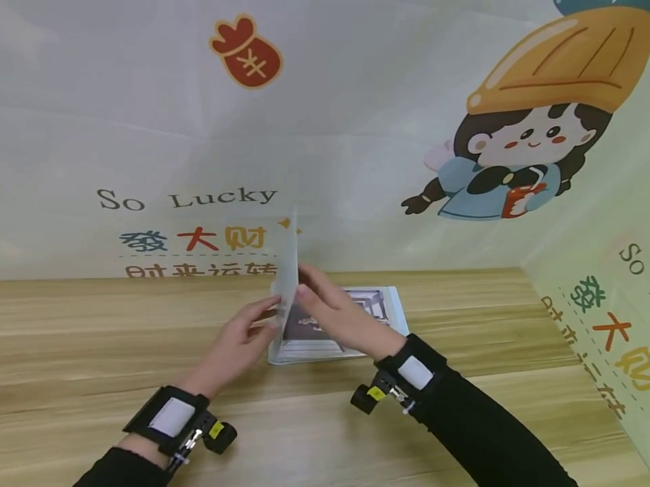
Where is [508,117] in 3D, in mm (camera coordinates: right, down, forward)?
(220, -168, 397)

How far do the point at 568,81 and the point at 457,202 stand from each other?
0.222 meters

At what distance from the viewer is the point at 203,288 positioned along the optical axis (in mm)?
643

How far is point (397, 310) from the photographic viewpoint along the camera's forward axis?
2.028 feet

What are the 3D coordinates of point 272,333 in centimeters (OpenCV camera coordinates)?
(-6.4, 12.5, 44.5)

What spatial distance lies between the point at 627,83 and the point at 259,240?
55.0 cm

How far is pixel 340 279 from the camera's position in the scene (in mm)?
674

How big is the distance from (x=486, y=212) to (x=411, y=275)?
8.12 inches

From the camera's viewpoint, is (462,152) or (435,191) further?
(435,191)

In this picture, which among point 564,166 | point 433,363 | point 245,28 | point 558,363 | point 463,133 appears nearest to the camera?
point 245,28

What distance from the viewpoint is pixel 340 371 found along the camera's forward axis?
1.822ft

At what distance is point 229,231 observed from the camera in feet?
1.829

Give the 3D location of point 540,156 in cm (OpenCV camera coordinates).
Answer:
(30.4, -13.7, 46.5)

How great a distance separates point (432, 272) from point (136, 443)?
1.799 feet

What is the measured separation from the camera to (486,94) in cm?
38.1

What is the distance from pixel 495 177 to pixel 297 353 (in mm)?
423

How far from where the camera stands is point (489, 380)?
0.538 m

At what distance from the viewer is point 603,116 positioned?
16.72 inches

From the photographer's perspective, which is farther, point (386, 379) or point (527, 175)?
point (527, 175)

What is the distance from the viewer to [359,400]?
38.6cm

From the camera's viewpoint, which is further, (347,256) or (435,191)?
(347,256)

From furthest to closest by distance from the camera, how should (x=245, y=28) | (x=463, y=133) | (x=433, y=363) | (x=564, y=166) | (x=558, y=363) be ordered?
(x=558, y=363), (x=564, y=166), (x=463, y=133), (x=433, y=363), (x=245, y=28)

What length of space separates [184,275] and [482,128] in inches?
21.39
